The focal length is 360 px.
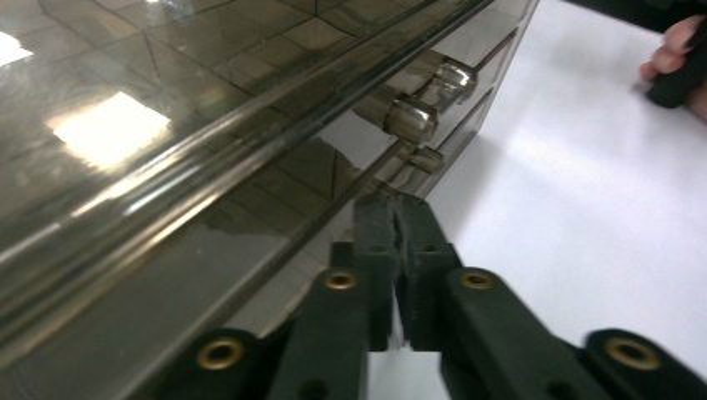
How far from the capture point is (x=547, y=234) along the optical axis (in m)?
0.18

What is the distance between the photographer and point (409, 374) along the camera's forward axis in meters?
0.13

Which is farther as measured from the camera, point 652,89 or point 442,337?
point 652,89

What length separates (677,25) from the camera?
0.814ft

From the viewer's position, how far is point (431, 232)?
85 millimetres

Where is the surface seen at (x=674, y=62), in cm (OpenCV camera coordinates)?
(22.3, -9.6, 25.0)

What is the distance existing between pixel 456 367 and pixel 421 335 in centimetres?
1.1

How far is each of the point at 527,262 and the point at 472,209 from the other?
3.6 centimetres

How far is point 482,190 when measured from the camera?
0.20 meters

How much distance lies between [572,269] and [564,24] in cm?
28.4

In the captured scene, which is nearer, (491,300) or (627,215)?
(491,300)

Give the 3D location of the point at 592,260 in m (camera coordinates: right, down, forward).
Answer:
(0.117, 0.030, 0.175)

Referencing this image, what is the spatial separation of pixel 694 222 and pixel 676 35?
0.14 m

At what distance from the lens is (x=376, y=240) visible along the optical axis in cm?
8.4

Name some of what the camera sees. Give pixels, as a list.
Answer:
- box [167,124]

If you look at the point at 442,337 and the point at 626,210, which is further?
the point at 626,210

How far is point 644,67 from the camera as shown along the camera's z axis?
270mm

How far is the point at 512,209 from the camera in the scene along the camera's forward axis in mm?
190
